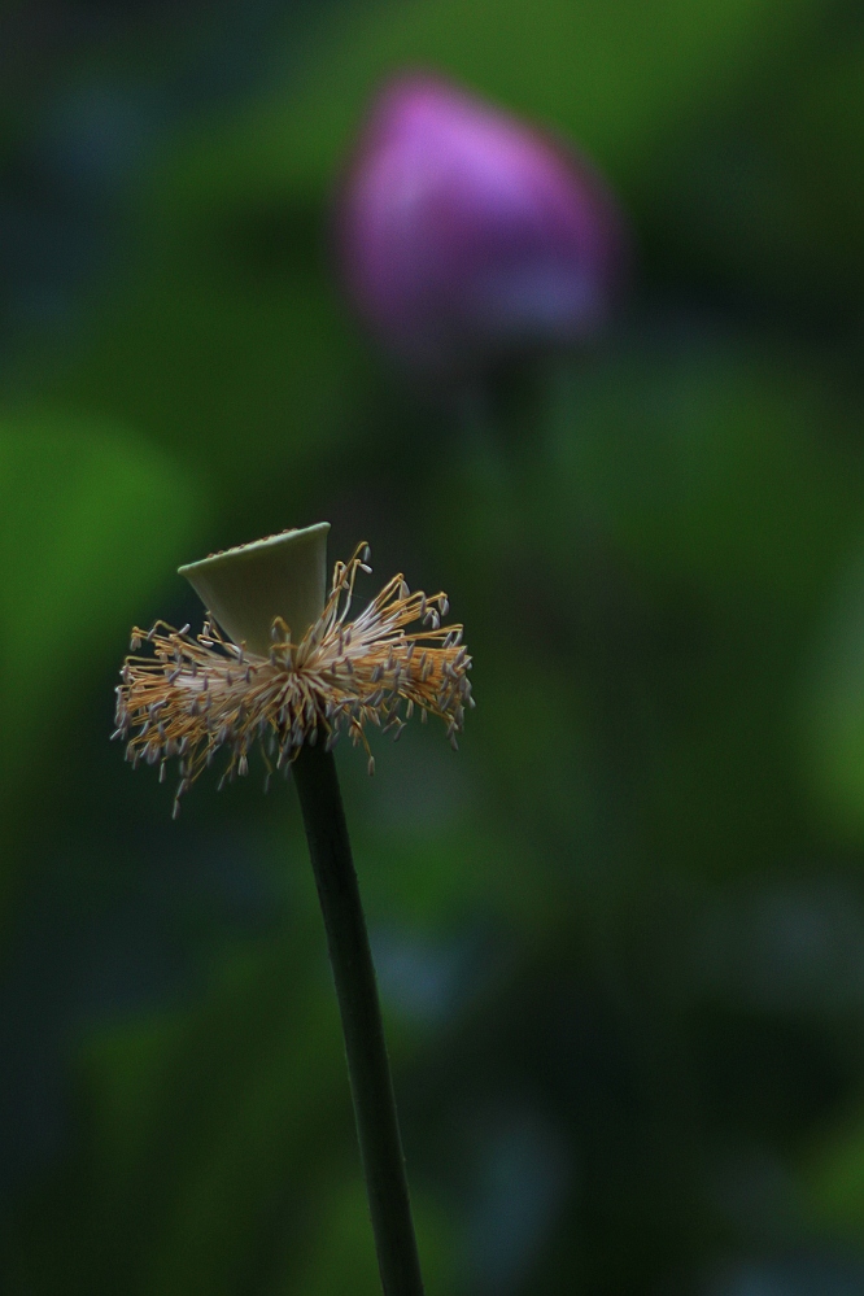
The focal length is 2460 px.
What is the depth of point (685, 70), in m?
1.259
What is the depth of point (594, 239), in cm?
89.5
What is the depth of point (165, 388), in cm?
121.2
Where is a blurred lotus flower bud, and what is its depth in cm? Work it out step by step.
Position in the image: (472, 234)
Edge pixels: (363, 132), (587, 337)
Span in the image = sqrt((587 - 363)**2 + (337 - 132)**2) = 304 px
Physical span ~ 10.7 cm
Distance = focal length * physical span / span in the image = 2460 * 10.7 / 304 = 86.6 cm
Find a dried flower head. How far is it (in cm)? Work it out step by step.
Position in the image: (292, 680)
Edge pixels: (116, 719), (461, 644)
Span in the image = sqrt((461 - 116)**2 + (719 - 644)**2) = 353 px
Physical span ~ 7.1 cm
Distance = focal length * physical span / span in the image = 2460 * 7.1 / 353 = 49.5 cm
